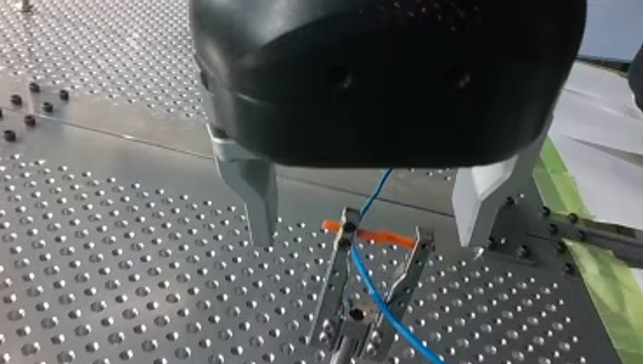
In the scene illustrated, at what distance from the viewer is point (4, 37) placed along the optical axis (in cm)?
61.9

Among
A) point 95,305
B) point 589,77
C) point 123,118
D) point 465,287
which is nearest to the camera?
point 95,305

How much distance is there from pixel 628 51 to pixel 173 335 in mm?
1143

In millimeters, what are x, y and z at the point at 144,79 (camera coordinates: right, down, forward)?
(-198, -114, 604)

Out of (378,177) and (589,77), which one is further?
(589,77)

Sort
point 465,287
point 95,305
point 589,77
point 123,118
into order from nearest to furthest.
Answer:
point 95,305 → point 465,287 → point 123,118 → point 589,77

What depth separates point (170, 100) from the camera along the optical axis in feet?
1.89

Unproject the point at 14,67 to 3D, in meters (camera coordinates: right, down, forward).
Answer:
(-0.319, -0.119, 0.566)

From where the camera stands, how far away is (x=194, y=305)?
0.35 m

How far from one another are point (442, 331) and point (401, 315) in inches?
7.65

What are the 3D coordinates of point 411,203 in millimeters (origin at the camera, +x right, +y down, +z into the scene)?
(86, 21, 505)

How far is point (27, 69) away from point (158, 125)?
163mm

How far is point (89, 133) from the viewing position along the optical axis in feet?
1.61

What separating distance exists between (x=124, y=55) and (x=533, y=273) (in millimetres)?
516

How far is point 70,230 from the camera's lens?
0.38 m

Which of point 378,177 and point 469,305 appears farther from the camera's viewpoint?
point 378,177

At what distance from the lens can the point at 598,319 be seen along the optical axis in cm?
41.8

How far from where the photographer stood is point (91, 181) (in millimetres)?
434

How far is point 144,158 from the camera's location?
47.6 cm

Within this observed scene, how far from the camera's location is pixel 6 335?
0.30 meters

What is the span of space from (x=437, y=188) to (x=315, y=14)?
48.5 centimetres

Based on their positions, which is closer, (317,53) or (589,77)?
(317,53)

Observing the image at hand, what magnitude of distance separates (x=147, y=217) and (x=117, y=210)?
2.3 centimetres
